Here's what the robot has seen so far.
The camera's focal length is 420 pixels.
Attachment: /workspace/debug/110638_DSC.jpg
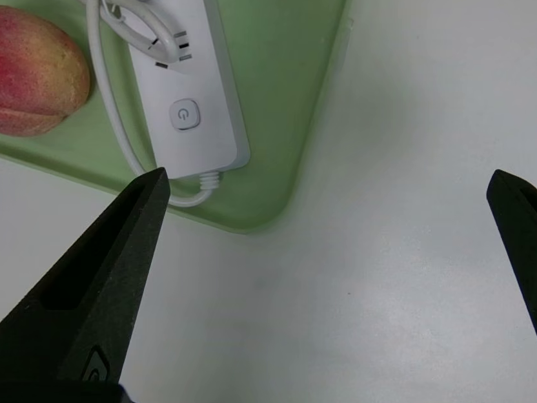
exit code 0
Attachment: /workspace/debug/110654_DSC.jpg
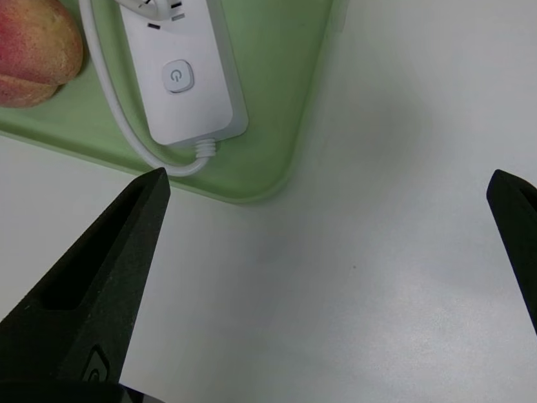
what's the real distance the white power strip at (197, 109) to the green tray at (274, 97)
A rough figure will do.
5 centimetres
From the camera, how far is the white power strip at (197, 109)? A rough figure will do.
22 centimetres
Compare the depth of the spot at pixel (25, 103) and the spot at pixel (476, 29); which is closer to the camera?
the spot at pixel (476, 29)
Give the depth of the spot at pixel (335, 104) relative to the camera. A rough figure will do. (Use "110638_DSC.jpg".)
25 centimetres
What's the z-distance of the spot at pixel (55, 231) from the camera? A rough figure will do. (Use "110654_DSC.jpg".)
29 centimetres
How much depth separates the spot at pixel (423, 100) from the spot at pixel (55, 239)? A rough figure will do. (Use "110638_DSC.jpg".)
6 centimetres
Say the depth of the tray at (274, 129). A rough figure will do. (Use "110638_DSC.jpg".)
26 centimetres
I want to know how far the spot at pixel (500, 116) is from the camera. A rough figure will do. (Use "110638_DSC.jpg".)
23 centimetres
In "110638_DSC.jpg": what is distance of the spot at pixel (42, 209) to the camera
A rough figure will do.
30 centimetres
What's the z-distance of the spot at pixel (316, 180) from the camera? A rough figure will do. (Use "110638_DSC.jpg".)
26 centimetres
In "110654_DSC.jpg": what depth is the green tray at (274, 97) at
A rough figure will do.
24 centimetres
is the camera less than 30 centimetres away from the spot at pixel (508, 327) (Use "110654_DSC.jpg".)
yes
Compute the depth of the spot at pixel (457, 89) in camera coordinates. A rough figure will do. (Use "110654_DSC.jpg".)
22 centimetres
